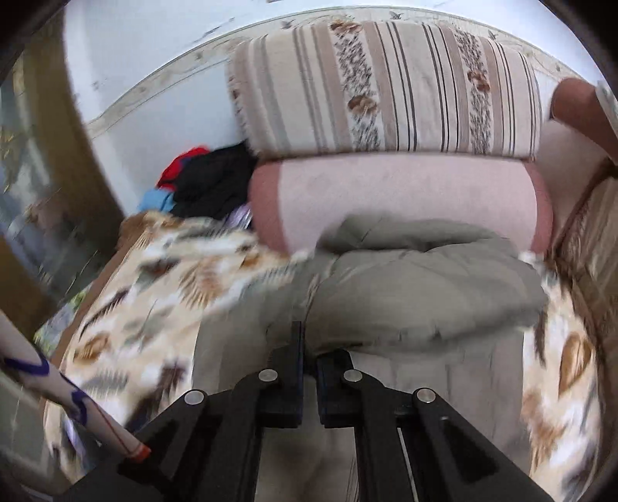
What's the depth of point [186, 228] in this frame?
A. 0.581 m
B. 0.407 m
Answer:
A
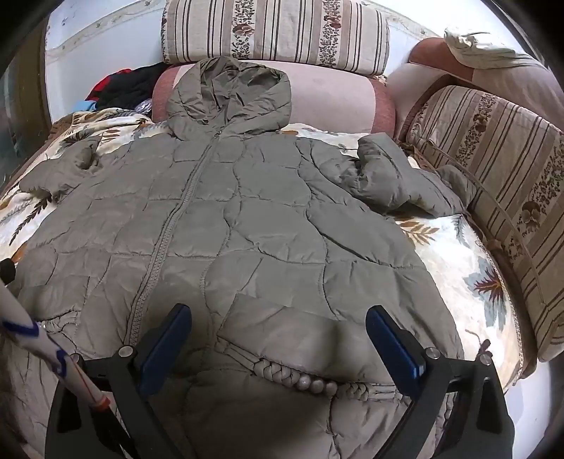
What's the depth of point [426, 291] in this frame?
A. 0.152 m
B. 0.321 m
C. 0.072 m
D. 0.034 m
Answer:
A
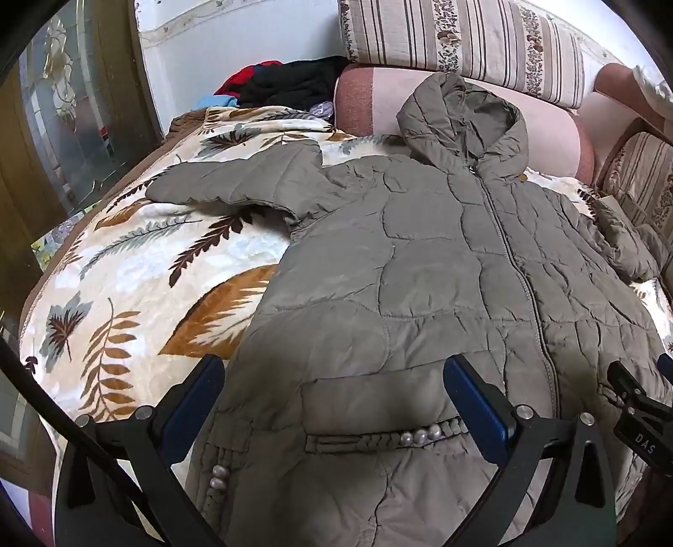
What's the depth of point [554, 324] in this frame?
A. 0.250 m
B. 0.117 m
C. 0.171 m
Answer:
C
